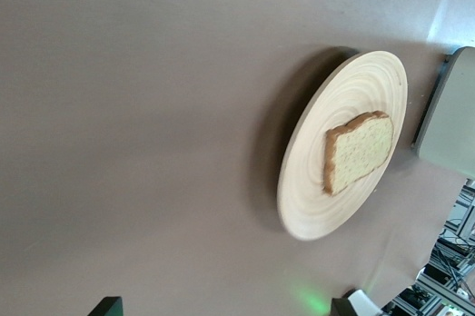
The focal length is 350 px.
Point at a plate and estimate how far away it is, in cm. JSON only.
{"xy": [313, 205], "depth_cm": 55.5}
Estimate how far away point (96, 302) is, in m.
0.377
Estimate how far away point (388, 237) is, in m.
0.958
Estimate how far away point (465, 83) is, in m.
0.678
